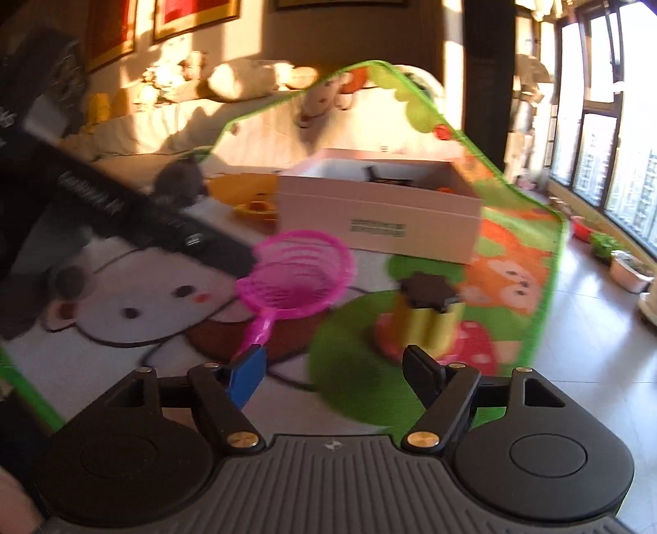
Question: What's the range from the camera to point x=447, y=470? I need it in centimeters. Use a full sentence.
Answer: From the viewpoint of this photo, point x=447, y=470 is 4.5 centimeters away.

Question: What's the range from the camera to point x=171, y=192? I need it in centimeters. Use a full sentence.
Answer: From the viewpoint of this photo, point x=171, y=192 is 37.1 centimeters away.

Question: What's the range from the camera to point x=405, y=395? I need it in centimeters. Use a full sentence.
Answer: From the viewpoint of this photo, point x=405, y=395 is 15.8 centimeters away.

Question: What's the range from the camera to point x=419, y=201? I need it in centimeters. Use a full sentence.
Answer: From the viewpoint of this photo, point x=419, y=201 is 26.0 centimeters away.

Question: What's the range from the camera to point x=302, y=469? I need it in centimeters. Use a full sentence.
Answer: From the viewpoint of this photo, point x=302, y=469 is 4.7 centimeters away.

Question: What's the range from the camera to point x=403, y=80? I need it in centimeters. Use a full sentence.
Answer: From the viewpoint of this photo, point x=403, y=80 is 59.9 centimeters away.

